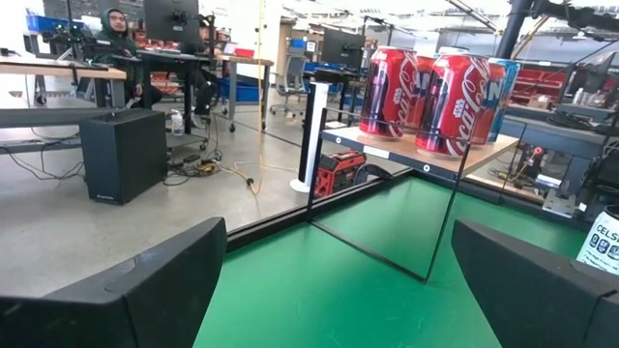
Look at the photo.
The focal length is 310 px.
| est. distance the surface at (191,32) to the surface at (283,117) | 2.1 metres. |
| farther object (the surface at (403,277) | the surface at (283,117)) | The surface at (283,117). |
| the surface at (91,42) ↔ the surface at (403,277) distance | 2.9 metres. |
| depth at the surface at (155,153) | 2.2 metres. |
